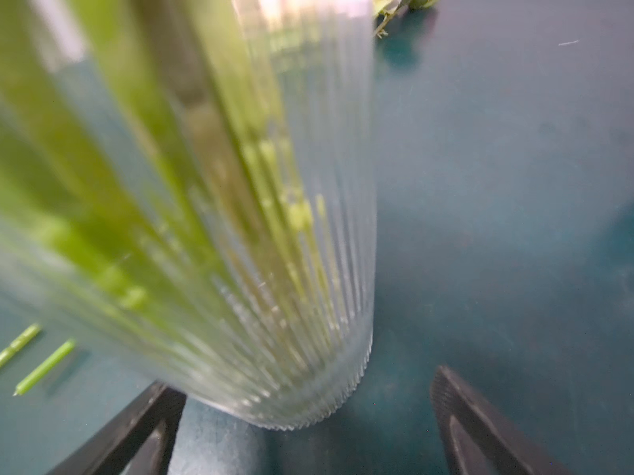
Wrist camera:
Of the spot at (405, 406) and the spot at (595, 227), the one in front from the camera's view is the spot at (405, 406).
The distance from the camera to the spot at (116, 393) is 5 inches.
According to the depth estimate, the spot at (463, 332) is 6 inches from the camera.
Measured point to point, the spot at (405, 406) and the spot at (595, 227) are 6 inches apart.
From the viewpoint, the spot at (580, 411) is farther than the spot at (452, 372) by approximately 1 inch.
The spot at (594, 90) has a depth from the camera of 9 inches.
